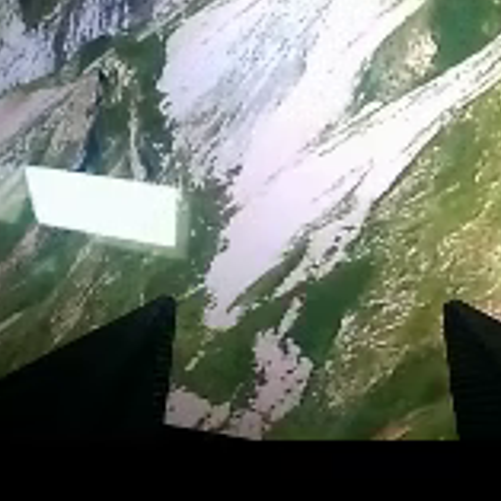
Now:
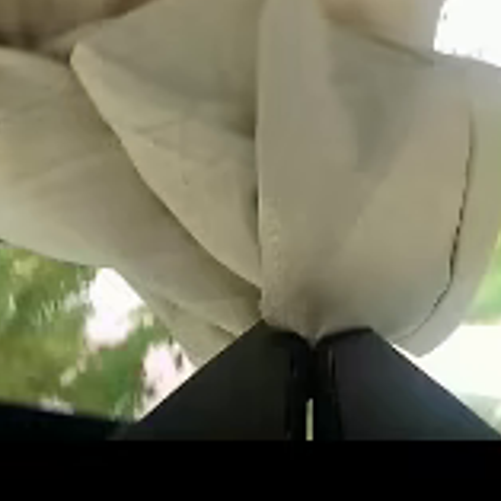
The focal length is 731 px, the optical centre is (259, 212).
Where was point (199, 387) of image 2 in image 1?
on the gripper
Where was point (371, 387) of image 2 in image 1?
on the gripper
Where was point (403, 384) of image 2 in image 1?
on the gripper
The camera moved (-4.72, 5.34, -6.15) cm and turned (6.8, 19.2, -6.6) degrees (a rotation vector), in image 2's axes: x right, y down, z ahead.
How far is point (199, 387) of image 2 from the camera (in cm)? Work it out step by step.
Same point in image 1: it moves with the camera, so can't triangulate
Depth ≈ 11.9 cm
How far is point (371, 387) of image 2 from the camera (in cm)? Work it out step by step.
Same point in image 1: it moves with the camera, so can't triangulate
Depth ≈ 12.2 cm
